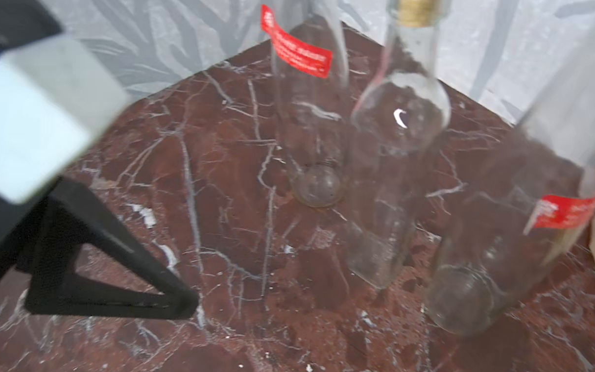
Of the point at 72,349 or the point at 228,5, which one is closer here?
the point at 72,349

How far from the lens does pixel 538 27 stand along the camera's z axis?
1.349 feet

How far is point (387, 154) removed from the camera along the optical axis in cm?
20.9

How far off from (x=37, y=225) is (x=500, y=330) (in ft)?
1.17

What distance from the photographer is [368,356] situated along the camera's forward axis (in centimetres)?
29.3

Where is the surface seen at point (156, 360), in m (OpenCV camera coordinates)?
(-0.134, 0.159, 0.317)

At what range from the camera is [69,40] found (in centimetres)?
9.2

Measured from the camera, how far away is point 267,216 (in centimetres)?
40.7

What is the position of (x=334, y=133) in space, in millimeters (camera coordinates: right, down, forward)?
(39, -47, 332)

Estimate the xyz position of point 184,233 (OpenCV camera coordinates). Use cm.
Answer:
(-13.2, 5.6, 40.5)

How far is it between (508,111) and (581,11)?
0.455 ft

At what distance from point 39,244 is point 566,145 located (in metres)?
0.25

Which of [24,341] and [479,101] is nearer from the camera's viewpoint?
[24,341]

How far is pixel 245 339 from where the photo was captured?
318mm

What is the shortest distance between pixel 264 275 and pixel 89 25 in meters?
0.46

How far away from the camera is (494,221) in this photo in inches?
7.66

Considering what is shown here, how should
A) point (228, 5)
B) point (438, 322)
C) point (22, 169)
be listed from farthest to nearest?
point (228, 5) > point (438, 322) > point (22, 169)

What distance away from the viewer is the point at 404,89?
0.618 ft

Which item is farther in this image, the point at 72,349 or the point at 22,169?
the point at 72,349

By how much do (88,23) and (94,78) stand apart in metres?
0.56

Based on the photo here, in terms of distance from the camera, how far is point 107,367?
1.045 ft

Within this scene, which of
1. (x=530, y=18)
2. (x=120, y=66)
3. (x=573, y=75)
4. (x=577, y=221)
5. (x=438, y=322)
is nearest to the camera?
(x=573, y=75)

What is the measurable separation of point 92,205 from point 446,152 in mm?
410
